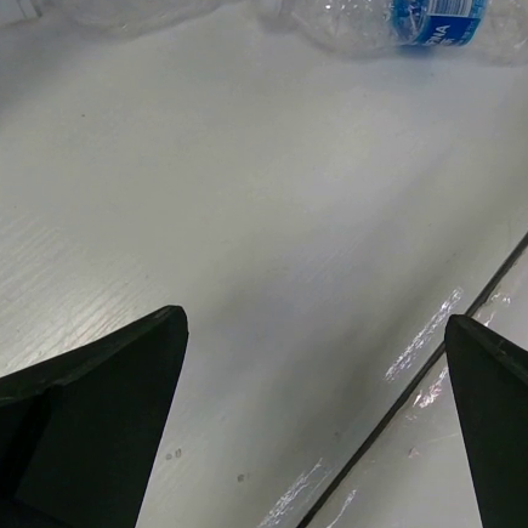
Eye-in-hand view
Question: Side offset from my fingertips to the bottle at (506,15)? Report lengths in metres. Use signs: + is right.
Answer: +0.132

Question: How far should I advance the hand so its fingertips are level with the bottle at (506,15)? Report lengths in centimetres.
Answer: 28.5

